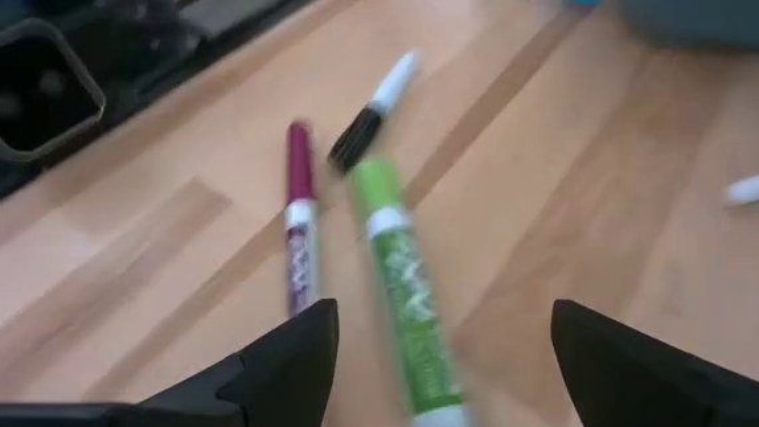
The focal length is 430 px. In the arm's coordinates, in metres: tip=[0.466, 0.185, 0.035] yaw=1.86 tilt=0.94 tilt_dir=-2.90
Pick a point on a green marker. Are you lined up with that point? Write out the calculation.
Green marker: pixel (409, 315)
Going straight down, the gripper lands at: (433, 348)
Error right in the image ~ -0.007 m
Error up in the image ~ 0.011 m
Image right, in the arm's axes = (cos(yaw), sin(yaw)) = (cos(1.86), sin(1.86)) = (-0.285, 0.958)
Image up, in the arm's axes = (-sin(yaw), cos(yaw)) = (-0.958, -0.285)
Move = error right * image right + error up * image up = -0.007 * (-0.285, 0.958) + 0.011 * (-0.958, -0.285) = (-0.009, -0.010) m
Target = tip + move = (0.466, 0.185) + (-0.009, -0.010) = (0.457, 0.175) m
Distance to move = sqrt((-0.009)**2 + (-0.010)**2) = 0.013 m
Lined up (within 0.02 m)? 0.013 < 0.02, so yes
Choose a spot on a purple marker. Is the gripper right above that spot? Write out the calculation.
Purple marker: pixel (298, 221)
Going straight down, the gripper lands at: (433, 348)
Error right in the image ~ -0.051 m
Error up in the image ~ 0.055 m
Image right, in the arm's axes = (cos(yaw), sin(yaw)) = (cos(1.86), sin(1.86)) = (-0.285, 0.958)
Image up, in the arm's axes = (-sin(yaw), cos(yaw)) = (-0.958, -0.285)
Move = error right * image right + error up * image up = -0.051 * (-0.285, 0.958) + 0.055 * (-0.958, -0.285) = (-0.038, -0.065) m
Target = tip + move = (0.466, 0.185) + (-0.038, -0.065) = (0.428, 0.120) m
Distance to move = sqrt((-0.038)**2 + (-0.065)**2) = 0.075 m
Lined up (within 0.02 m)? 0.075 >= 0.02, so no
